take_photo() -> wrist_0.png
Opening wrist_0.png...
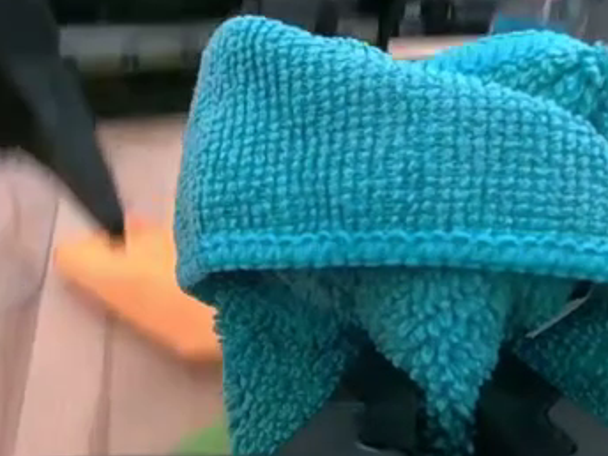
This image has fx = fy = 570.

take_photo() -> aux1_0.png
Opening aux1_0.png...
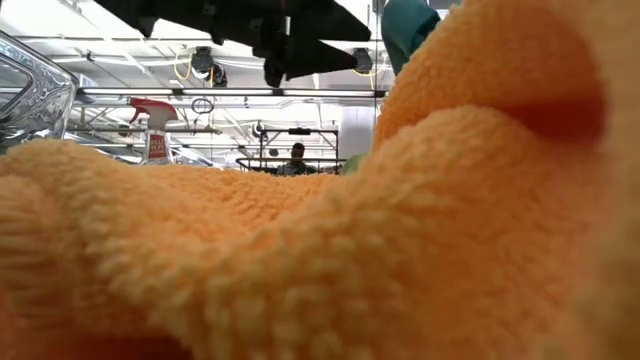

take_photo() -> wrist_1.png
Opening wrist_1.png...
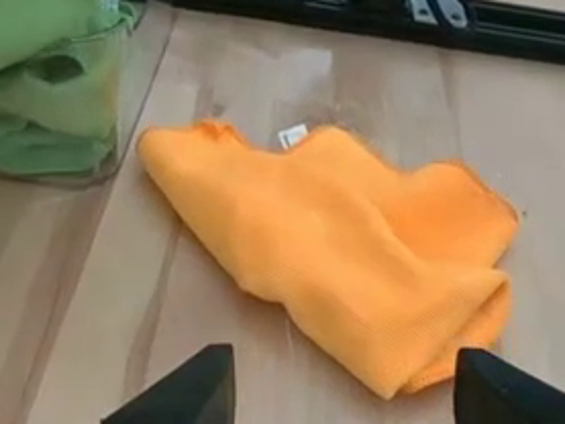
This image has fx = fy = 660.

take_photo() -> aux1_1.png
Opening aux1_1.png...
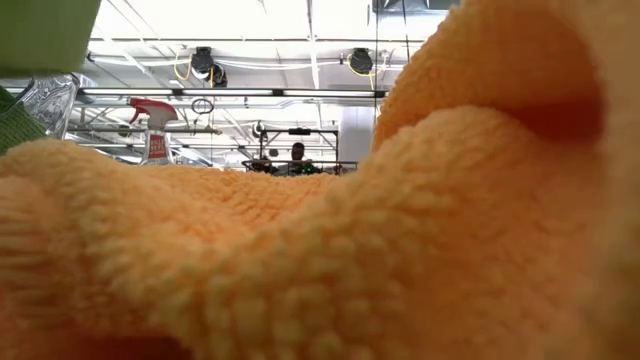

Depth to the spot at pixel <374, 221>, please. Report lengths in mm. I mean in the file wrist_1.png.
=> 359 mm.
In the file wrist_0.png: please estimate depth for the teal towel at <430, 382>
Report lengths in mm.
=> 75 mm.
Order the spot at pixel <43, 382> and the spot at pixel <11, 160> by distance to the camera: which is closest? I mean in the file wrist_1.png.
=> The spot at pixel <43, 382>.
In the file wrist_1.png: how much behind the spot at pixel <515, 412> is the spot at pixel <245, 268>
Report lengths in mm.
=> 273 mm.
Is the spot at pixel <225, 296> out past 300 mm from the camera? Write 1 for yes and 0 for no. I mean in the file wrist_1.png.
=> 1
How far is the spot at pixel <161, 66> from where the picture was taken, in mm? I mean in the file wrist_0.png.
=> 217 mm.
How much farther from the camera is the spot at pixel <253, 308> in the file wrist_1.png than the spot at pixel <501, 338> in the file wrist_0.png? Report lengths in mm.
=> 277 mm.
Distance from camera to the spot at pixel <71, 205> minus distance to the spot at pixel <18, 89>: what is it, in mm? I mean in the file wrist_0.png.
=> 328 mm.
